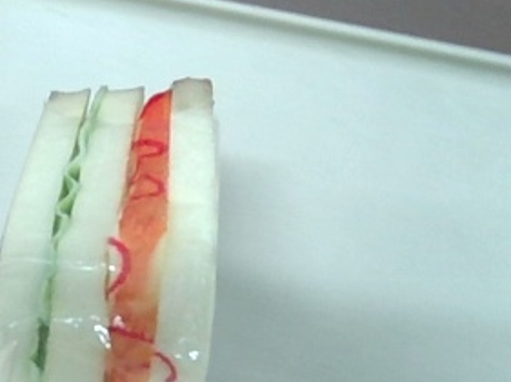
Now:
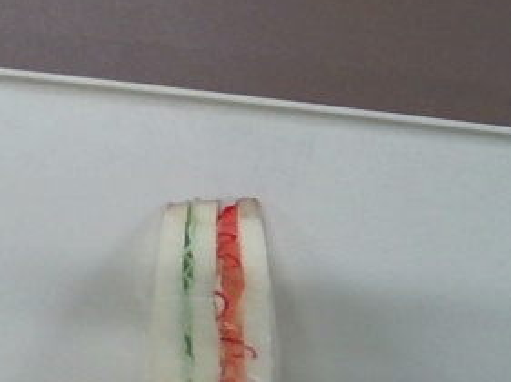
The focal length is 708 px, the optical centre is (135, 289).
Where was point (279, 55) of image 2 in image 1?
[487, 2]
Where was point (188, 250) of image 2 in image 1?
moved
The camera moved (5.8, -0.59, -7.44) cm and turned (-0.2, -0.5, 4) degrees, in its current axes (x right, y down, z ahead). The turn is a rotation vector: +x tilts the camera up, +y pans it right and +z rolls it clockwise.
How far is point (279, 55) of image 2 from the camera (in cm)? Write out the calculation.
Match in image 1: (487, 2)
Lens distortion: small
Without the rotation = (487, 2) rotated by (0.2, 0.5, -4) degrees = (474, -26)
Parallax in x = 474 - 279 = 195 px
Pixels from centre = 474 - 135 = 339 px
Depth = (focal length * move right - pixels from centre * move ahead) / parallax = (708 * 5.8 - 339 * (-7.44)) / 195 = (4106.4 - (-2522.16)) / 195 = 6628.56 / 195 = 34.0 cm
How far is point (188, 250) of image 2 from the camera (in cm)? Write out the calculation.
Match in image 1: it moved, so can't triangulate
Depth ≈ 34.1 cm
